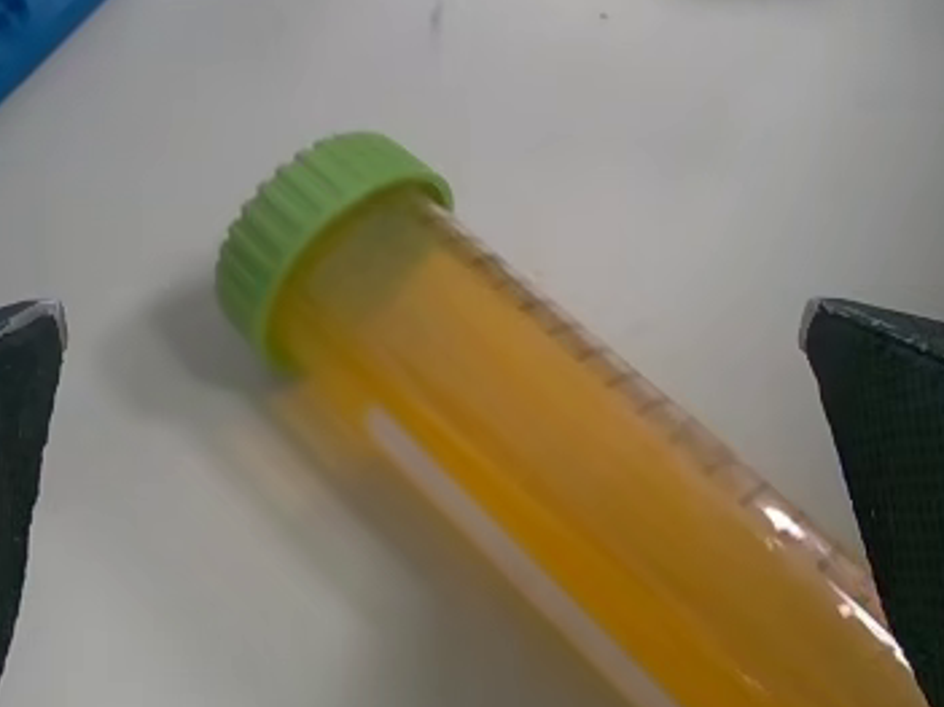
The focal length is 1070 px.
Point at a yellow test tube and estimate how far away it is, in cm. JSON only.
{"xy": [708, 603], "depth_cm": 11.3}
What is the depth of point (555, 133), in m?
0.180
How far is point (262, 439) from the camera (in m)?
0.146
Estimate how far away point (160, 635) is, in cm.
12.8
